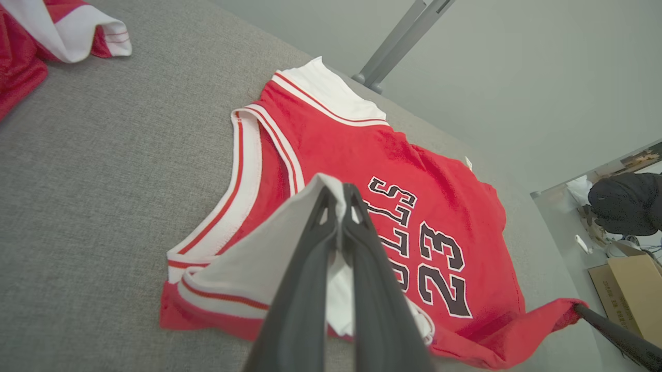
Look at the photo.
In camera coordinates, the surface at (162, 67) has a depth of 22cm.
Along the camera's viewing axis, the surface at (500, 191) is 51cm out.
The range from the camera to the metal post at (397, 41) is 64cm.
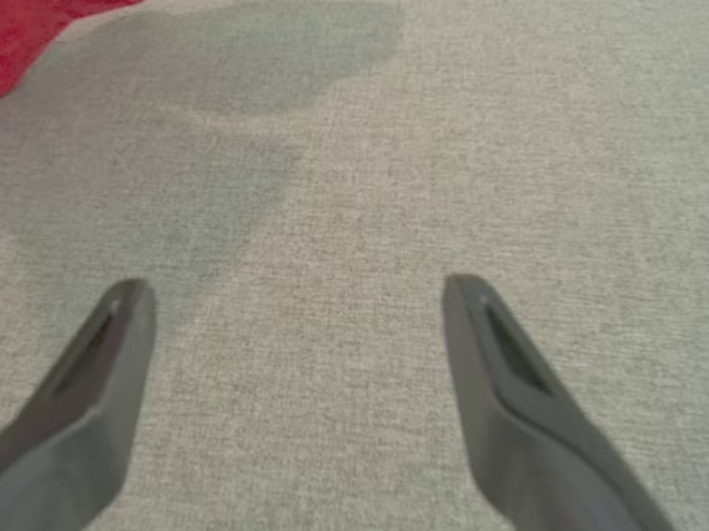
In camera coordinates, the surface at (240, 226) has a depth of 23cm.
Along the camera's viewing axis, the surface at (579, 106) is 28cm out.
The range from the camera to the surface at (537, 442) is 8cm.
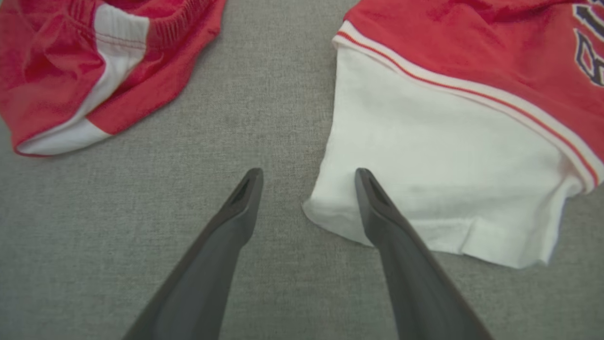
In camera coordinates, the white sleeve at (424, 189) has a depth of 10cm.
Along the camera's viewing axis, the surface at (536, 320) is 11cm out.
The range from the camera to the surface at (361, 74) is 13cm.
